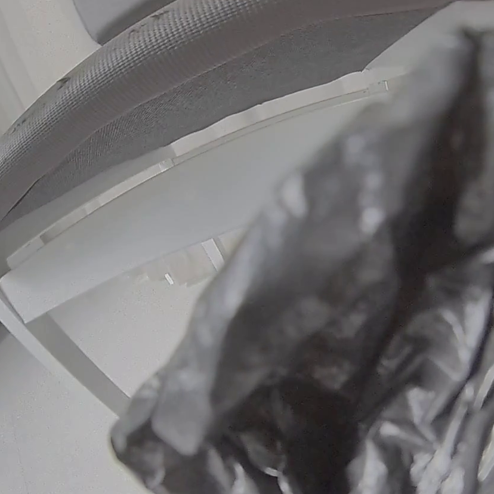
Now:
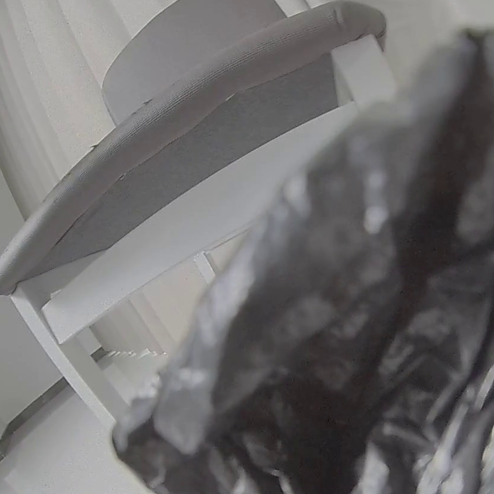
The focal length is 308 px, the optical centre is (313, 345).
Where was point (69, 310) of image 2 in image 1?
[35, 287]
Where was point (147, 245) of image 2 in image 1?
[142, 220]
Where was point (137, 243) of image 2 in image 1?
[127, 217]
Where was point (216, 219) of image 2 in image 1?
[246, 195]
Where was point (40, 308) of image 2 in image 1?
out of view
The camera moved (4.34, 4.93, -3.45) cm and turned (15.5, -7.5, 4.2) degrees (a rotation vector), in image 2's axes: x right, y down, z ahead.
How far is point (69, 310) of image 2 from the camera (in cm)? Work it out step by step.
Same point in image 1: (35, 287)
Lens distortion: too large to triangulate
Depth by eye ≈ 21.1 cm
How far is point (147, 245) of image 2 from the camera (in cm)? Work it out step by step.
Same point in image 1: (142, 220)
Lens distortion: too large to triangulate
Depth by eye ≈ 18.2 cm
